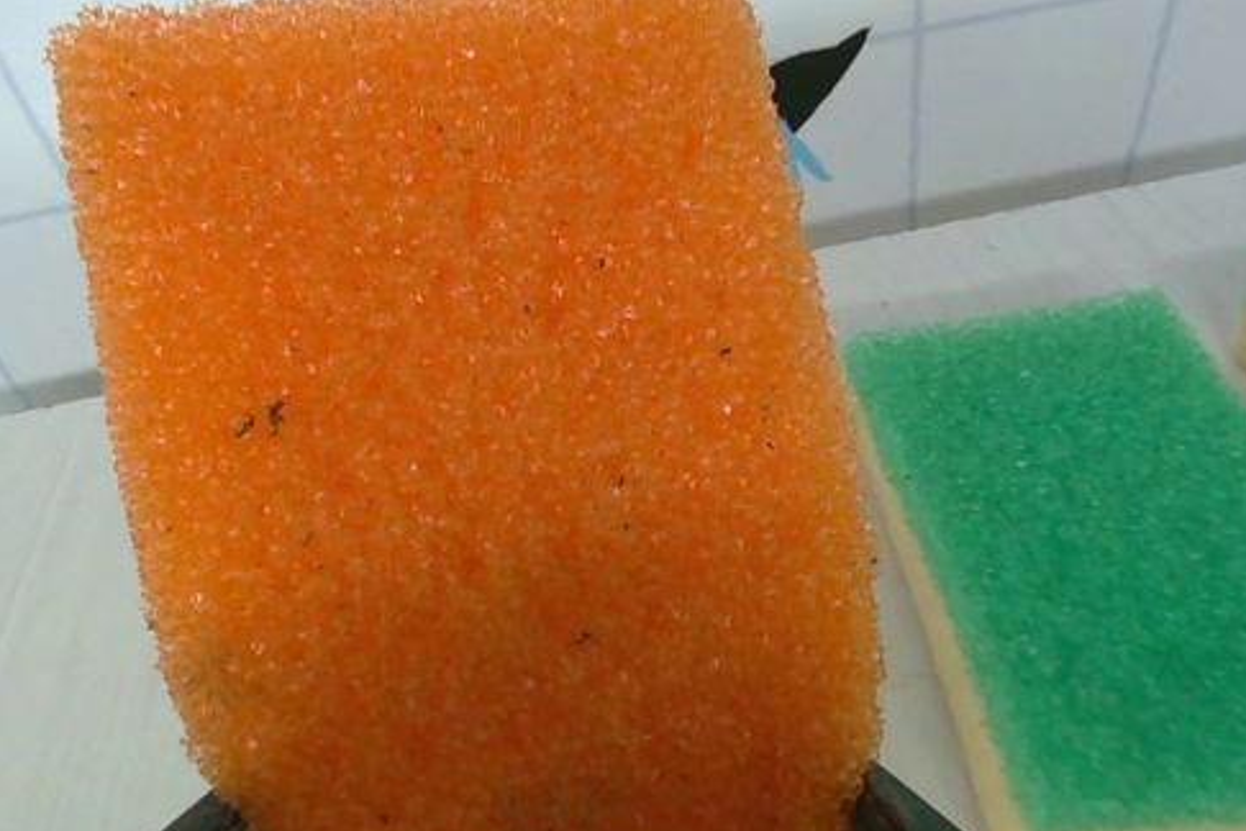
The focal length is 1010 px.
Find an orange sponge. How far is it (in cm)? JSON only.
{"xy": [480, 396], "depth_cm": 9.0}
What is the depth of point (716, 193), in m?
0.092
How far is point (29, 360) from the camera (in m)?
0.380
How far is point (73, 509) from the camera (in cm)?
25.5
